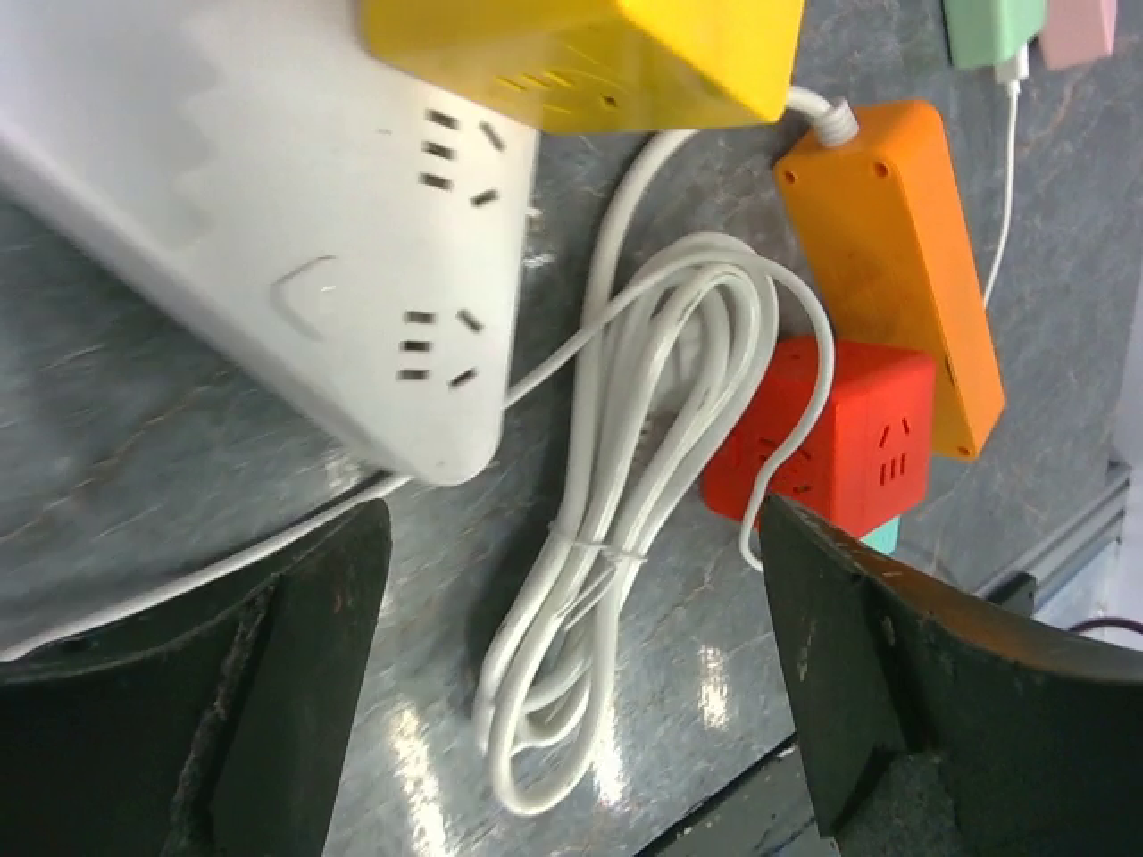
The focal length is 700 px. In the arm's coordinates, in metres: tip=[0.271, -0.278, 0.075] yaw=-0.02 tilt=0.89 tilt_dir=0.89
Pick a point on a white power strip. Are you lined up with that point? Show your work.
White power strip: at (315, 206)
Going straight down, the gripper lands at: (435, 456)
Gap right in the picture ≈ -0.041 m
Gap up in the picture ≈ 0.064 m
Picture right, in the arm's axes = (cos(yaw), sin(yaw)) = (cos(-0.02), sin(-0.02)) = (1.000, -0.020)
Picture up, in the arm's axes = (-sin(yaw), cos(yaw)) = (0.020, 1.000)
Move = gap right × picture right + gap up × picture up = -0.041 × (1.000, -0.020) + 0.064 × (0.020, 1.000) = (-0.040, 0.065) m
Target = tip + move = (0.271, -0.278) + (-0.040, 0.065) = (0.231, -0.213) m
Length of the move = √((-0.040)² + 0.065²) = 0.076 m
Lined up (within 0.02 m)? 0.076 ≥ 0.02, so no
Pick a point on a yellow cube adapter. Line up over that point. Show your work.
Yellow cube adapter: at (568, 66)
Going straight down, the gripper lands at: (435, 456)
Gap right in the picture ≈ -0.006 m, ignoring height (the point only appears right of the landing spot because of the viewpoint)
Gap up in the picture ≈ 0.086 m
Picture right, in the arm's axes = (cos(yaw), sin(yaw)) = (cos(-0.02), sin(-0.02)) = (1.000, -0.020)
Picture up, in the arm's axes = (-sin(yaw), cos(yaw)) = (0.020, 1.000)
Move = gap right × picture right + gap up × picture up = -0.006 × (1.000, -0.020) + 0.086 × (0.020, 1.000) = (-0.004, 0.086) m
Target = tip + move = (0.271, -0.278) + (-0.004, 0.086) = (0.267, -0.192) m
Length of the move = √((-0.004)² + 0.086²) = 0.086 m
Lined up before the move (within 0.02 m)? 0.086 ≥ 0.02, so no
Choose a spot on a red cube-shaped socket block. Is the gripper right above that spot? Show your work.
Red cube-shaped socket block: at (859, 472)
Going straight down, the gripper lands at: (435, 456)
Gap right in the picture ≈ 0.123 m
Gap up in the picture ≈ -0.013 m
Picture right, in the arm's axes = (cos(yaw), sin(yaw)) = (cos(-0.02), sin(-0.02)) = (1.000, -0.020)
Picture up, in the arm's axes = (-sin(yaw), cos(yaw)) = (0.020, 1.000)
Move = gap right × picture right + gap up × picture up = 0.123 × (1.000, -0.020) + (-0.013) × (0.020, 1.000) = (0.123, -0.015) m
Target = tip + move = (0.271, -0.278) + (0.123, -0.015) = (0.394, -0.293) m
Length of the move = √(0.123² + (-0.015)²) = 0.124 m
Lined up (within 0.02 m)? 0.124 ≥ 0.02, so no
